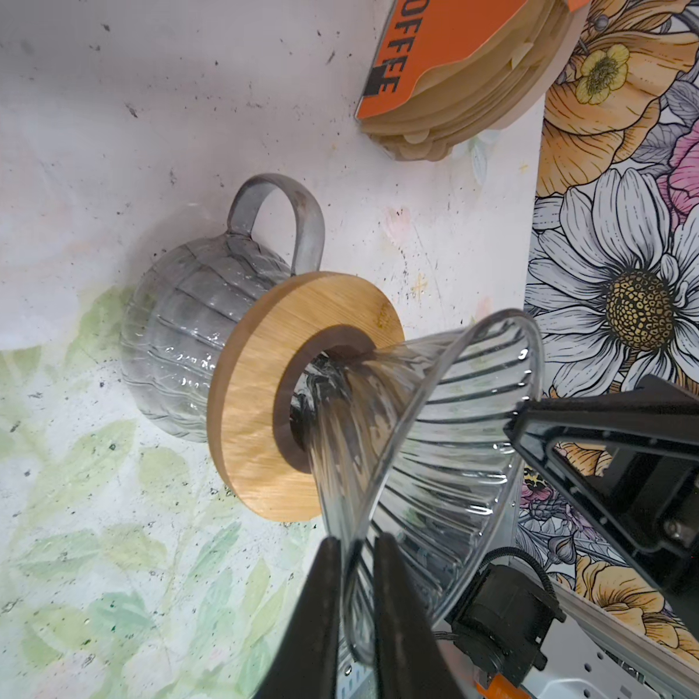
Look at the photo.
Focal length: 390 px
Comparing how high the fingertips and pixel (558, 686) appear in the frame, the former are higher.
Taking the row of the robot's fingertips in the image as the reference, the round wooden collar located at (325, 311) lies above it.
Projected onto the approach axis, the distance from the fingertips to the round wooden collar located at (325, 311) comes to 8.1 cm.
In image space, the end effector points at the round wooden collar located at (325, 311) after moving up.
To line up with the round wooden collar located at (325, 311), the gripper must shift left.
